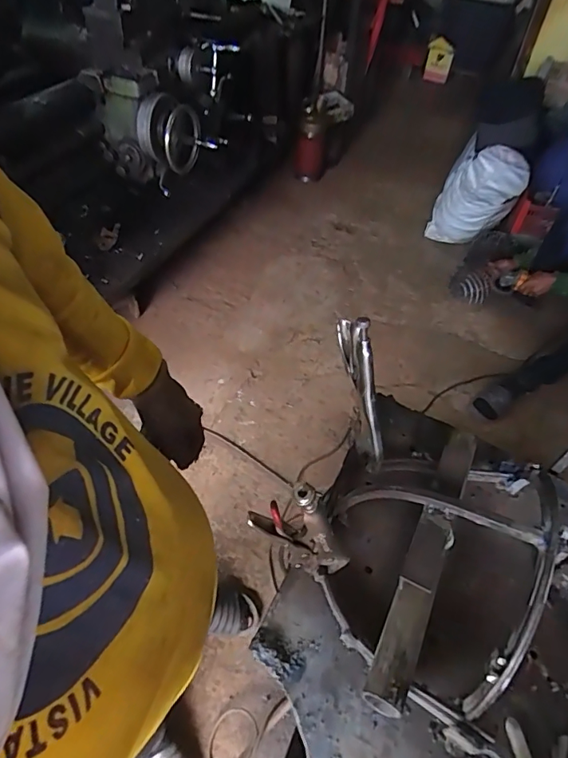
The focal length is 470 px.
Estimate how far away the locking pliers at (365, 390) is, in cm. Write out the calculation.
Opposite edges: (356, 319), (372, 469)
Physical span parallel to the image plane: about 15.8 cm
Span in the image = sqrt((372 - 356)^2 + (469 - 319)^2) = 151 px
Distance from the camera = focal length * physical span / span in the image = 470 * 15.8 / 151 = 49.2 cm
